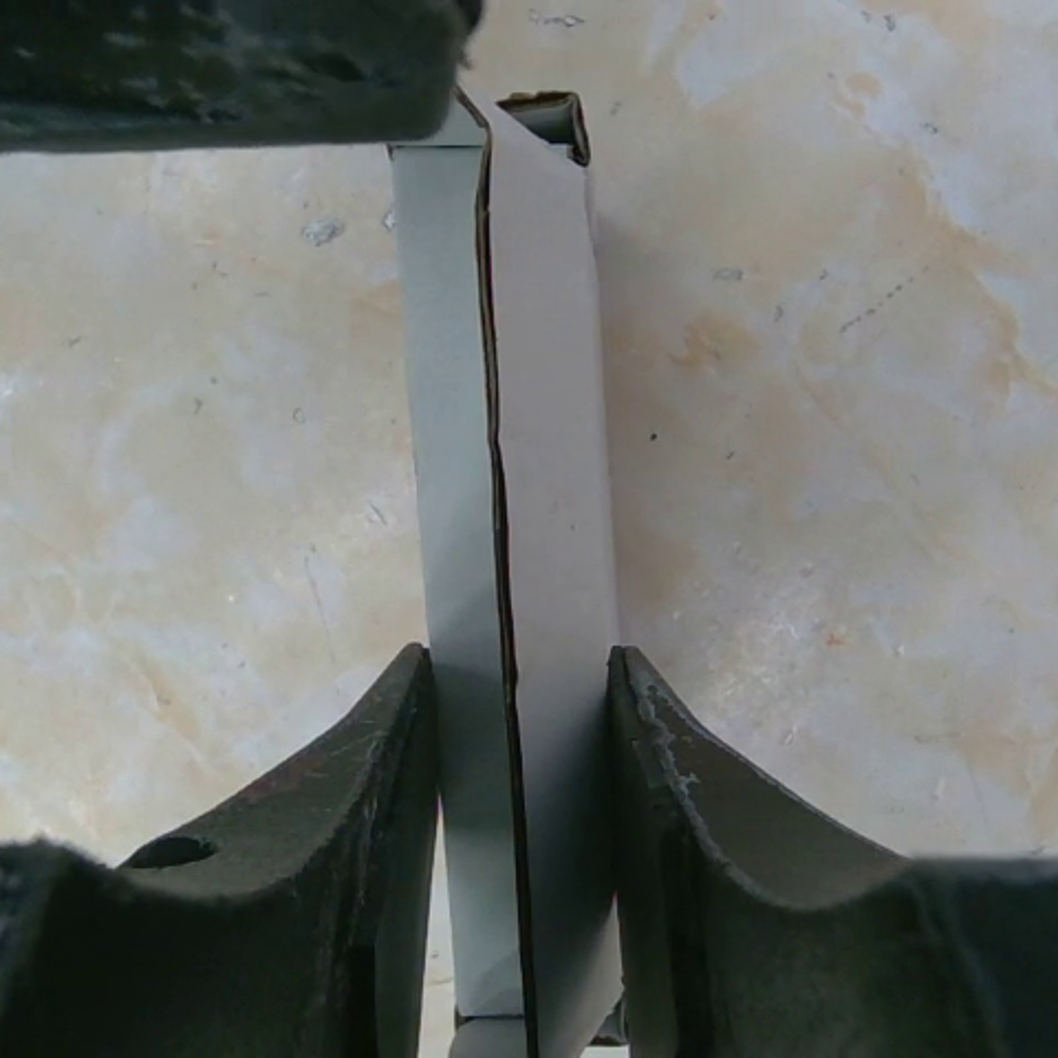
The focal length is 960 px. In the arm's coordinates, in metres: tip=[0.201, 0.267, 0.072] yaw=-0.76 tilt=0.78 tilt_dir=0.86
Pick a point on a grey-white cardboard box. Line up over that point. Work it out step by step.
Grey-white cardboard box: pixel (494, 225)
Where the gripper would land: (530, 666)
Offset right in the image ~ -0.003 m
Offset up in the image ~ 0.059 m
Image right, in the arm's axes = (cos(yaw), sin(yaw)) = (cos(-0.76), sin(-0.76)) = (0.725, -0.689)
Image up, in the arm's axes = (-sin(yaw), cos(yaw)) = (0.689, 0.725)
Move = offset right * image right + offset up * image up = -0.003 * (0.725, -0.689) + 0.059 * (0.689, 0.725) = (0.038, 0.045) m
Target = tip + move = (0.201, 0.267) + (0.038, 0.045) = (0.239, 0.312) m
Length of the move = sqrt(0.038**2 + 0.045**2) = 0.059 m
Lined up before the move (within 0.02 m)? 0.059 >= 0.02, so no
